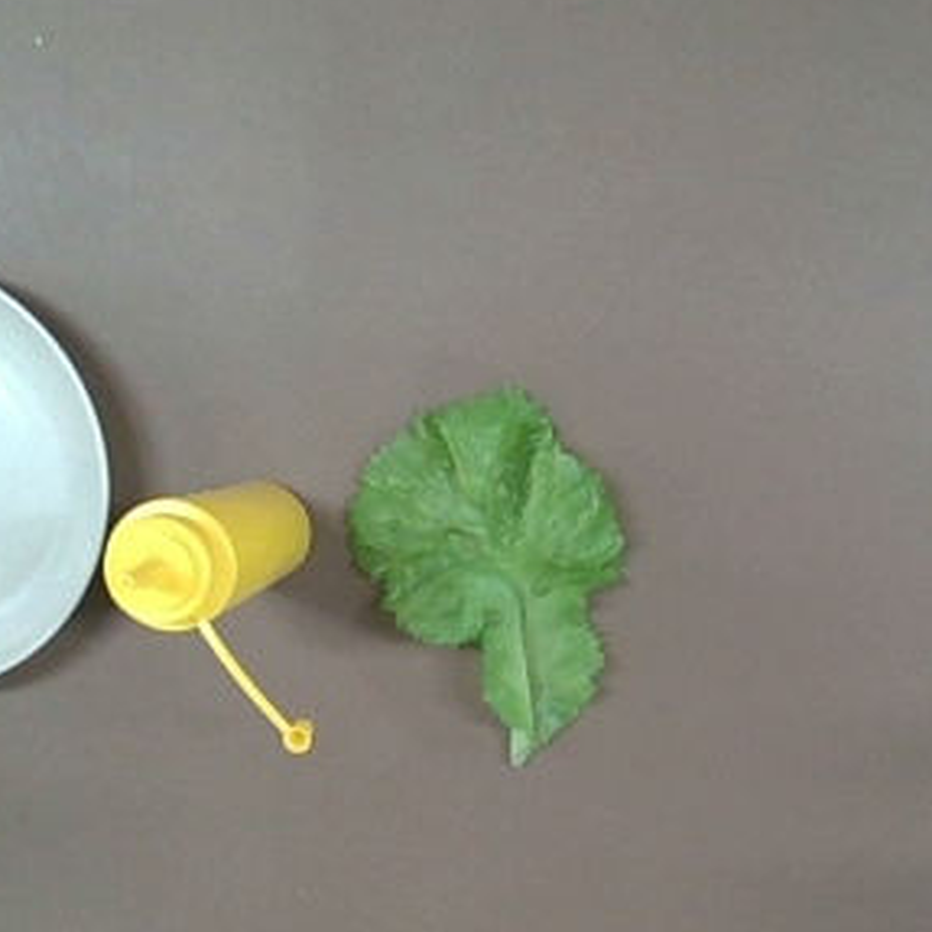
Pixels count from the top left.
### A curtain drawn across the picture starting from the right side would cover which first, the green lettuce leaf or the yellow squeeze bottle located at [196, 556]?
The green lettuce leaf

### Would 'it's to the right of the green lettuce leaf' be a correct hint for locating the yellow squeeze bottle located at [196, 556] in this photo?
No

